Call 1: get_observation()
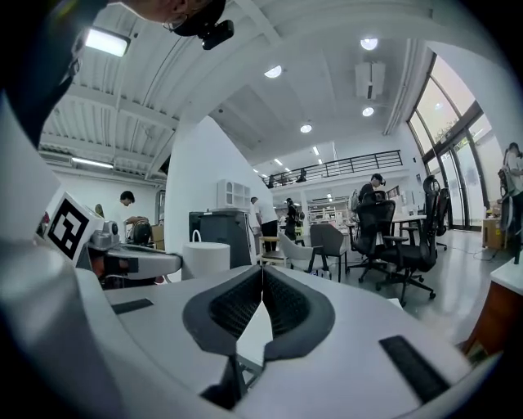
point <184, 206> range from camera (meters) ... 1.39
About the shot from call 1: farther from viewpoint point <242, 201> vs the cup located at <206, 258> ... point <242, 201>
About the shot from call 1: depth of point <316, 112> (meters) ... 4.58
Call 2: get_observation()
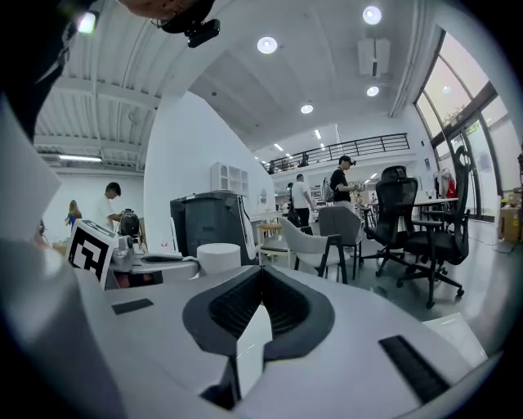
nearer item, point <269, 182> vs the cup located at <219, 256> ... cup located at <219, 256>
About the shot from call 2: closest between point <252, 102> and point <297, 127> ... point <252, 102>
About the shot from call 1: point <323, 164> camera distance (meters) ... 5.84
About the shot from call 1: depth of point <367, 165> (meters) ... 4.44
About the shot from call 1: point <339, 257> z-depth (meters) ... 1.31
